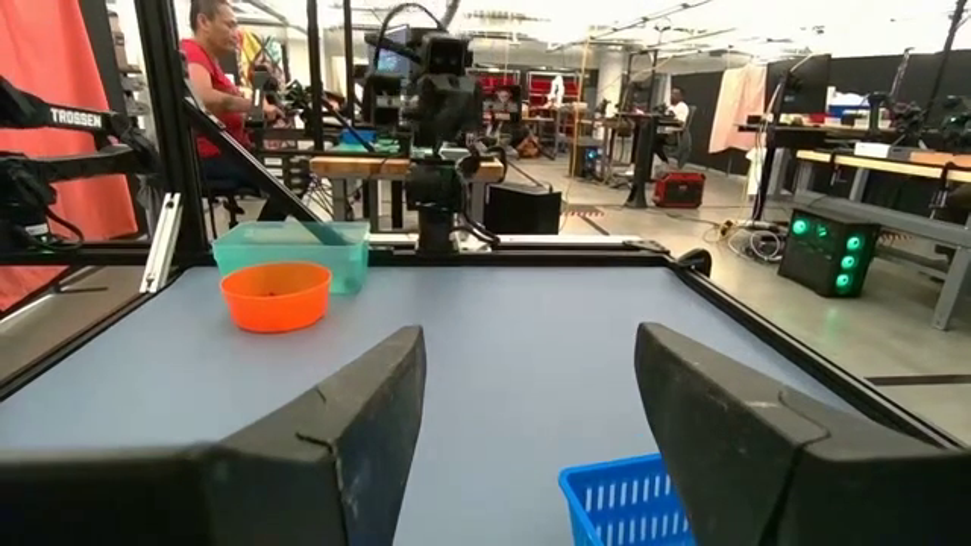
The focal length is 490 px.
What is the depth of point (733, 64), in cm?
402.8
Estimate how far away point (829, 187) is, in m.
3.236
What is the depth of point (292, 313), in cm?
51.9
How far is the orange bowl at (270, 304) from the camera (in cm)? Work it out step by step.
Real size ≈ 10.4 cm
Edges: (225, 298), (328, 298)
Size in pixels = 328 - 225 = 103 px
Depth = focal length · real size / size in pixels = 490 · 10.4 / 103 = 49.5 cm
